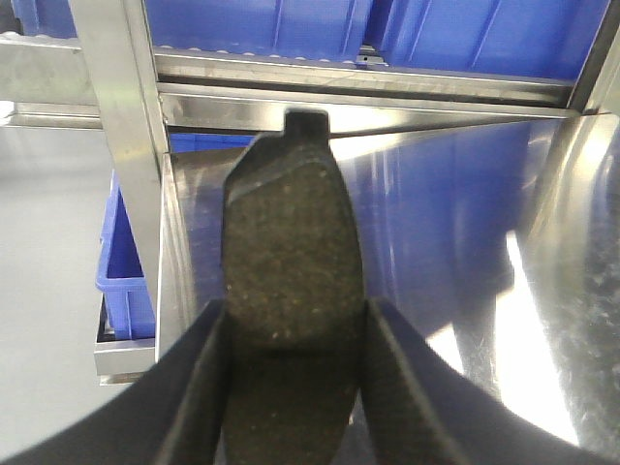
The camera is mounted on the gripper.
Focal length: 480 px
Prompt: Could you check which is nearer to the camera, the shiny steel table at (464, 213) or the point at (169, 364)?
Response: The point at (169, 364)

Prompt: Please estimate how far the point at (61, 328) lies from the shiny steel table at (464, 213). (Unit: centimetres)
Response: 106.1 cm

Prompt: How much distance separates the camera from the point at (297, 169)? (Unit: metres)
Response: 0.100 m

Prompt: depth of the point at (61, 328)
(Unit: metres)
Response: 1.182 m

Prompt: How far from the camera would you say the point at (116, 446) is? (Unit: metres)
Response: 0.062 m

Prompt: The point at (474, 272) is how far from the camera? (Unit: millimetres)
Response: 417 mm

